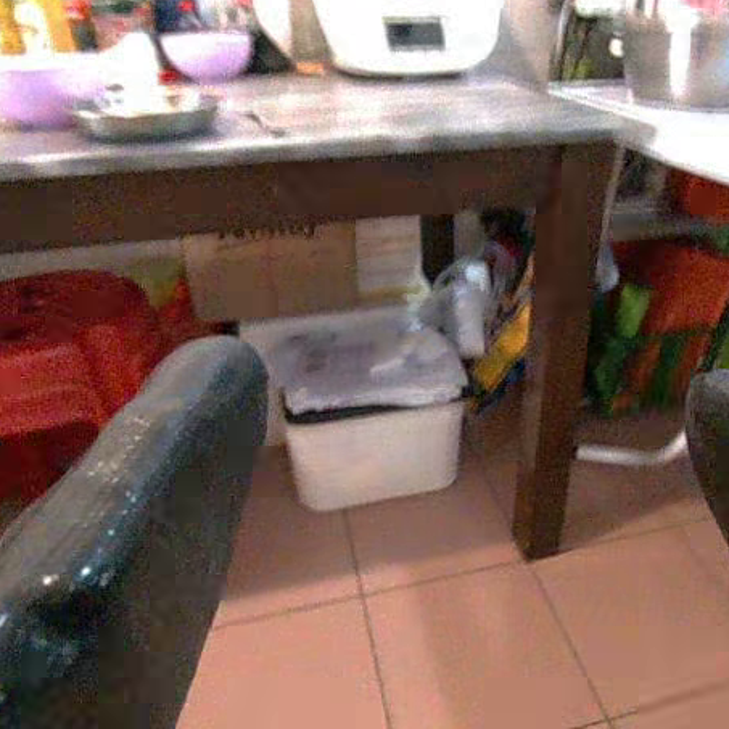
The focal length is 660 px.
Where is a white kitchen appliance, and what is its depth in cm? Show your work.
Location: (398, 16)
Edge pixels: (319, 16), (499, 16)
Span in the image = 499 - 319 = 180 px
Physical span ≈ 28.6 cm
Distance from the camera = focal length * physical span / span in the image = 660 * 28.6 / 180 = 104.9 cm
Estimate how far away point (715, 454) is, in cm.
9.6
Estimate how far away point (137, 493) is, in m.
0.063
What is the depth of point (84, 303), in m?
0.926
